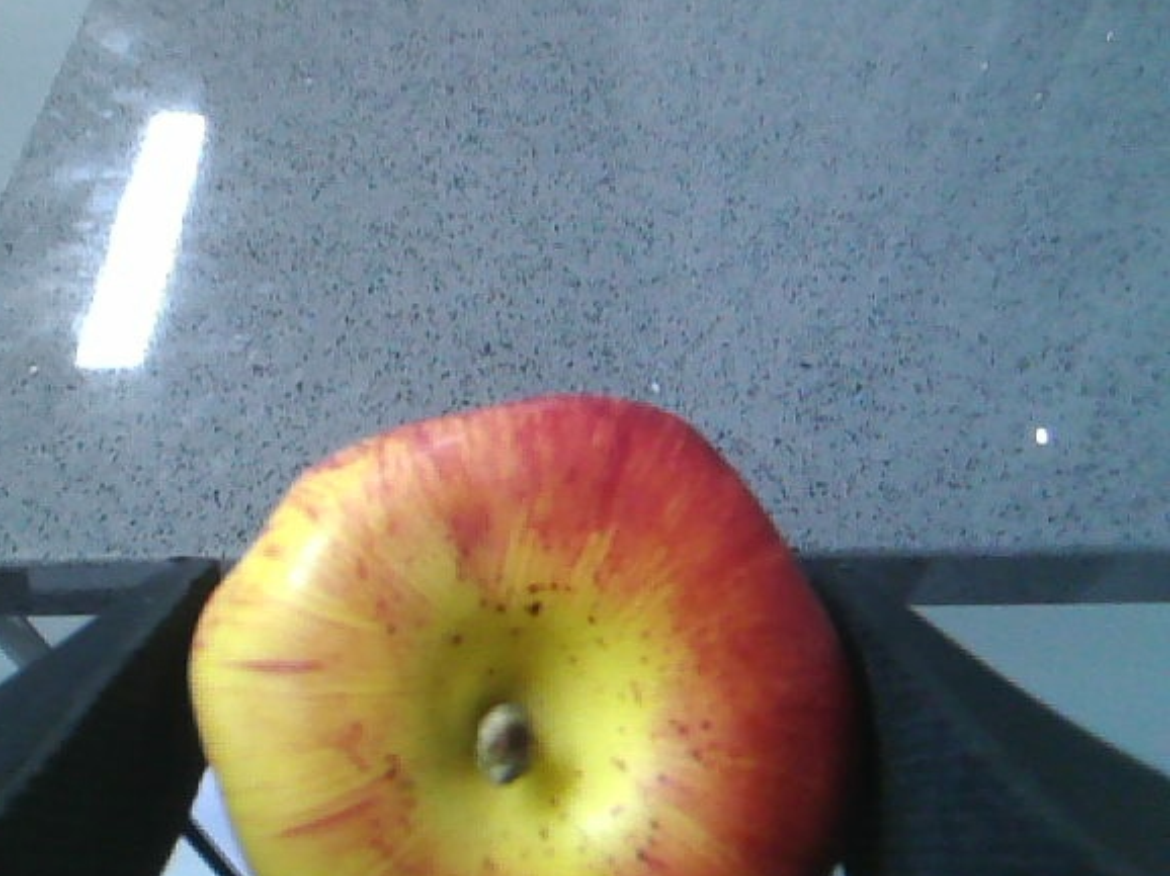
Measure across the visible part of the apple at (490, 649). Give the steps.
Actual size ≈ 6.2 cm
Opposite edges: (193, 649), (841, 649)
Size in the image = 841 - 193 = 648 px
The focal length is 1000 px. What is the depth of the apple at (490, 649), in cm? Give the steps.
Depth = focal length × actual size / size in the image = 1000 × 6.2 / 648 = 9.6 cm
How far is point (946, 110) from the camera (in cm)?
49.6
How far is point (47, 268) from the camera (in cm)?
41.6
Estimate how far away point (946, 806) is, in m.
0.08
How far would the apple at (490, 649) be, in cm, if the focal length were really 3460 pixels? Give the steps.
Depth = focal length × actual size / size in the image = 3460 × 6.2 / 648 = 33.1 cm
